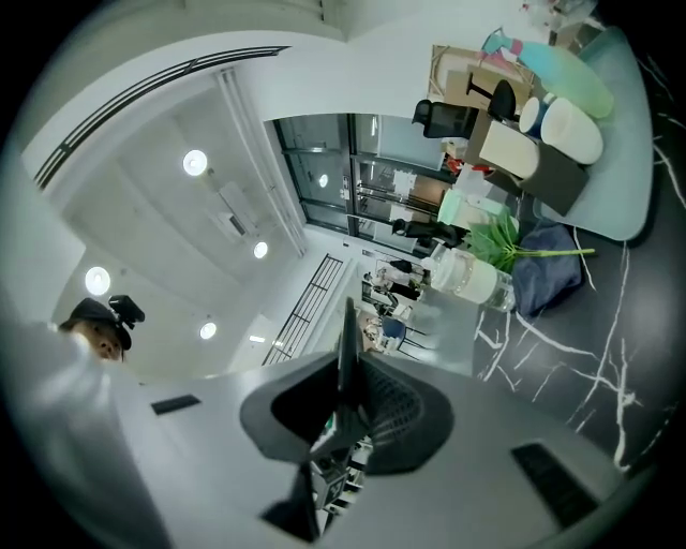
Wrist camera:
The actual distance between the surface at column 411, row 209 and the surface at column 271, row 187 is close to 3.63 m.
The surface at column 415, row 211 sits 3.45 m from the camera.
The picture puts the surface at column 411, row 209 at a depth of 3.47 m.
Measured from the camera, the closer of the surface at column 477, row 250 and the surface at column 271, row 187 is the surface at column 477, row 250.
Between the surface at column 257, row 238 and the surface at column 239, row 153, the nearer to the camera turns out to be the surface at column 239, row 153.
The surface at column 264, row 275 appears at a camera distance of 5.41 m.
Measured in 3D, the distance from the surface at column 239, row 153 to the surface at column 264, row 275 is 3.86 m.
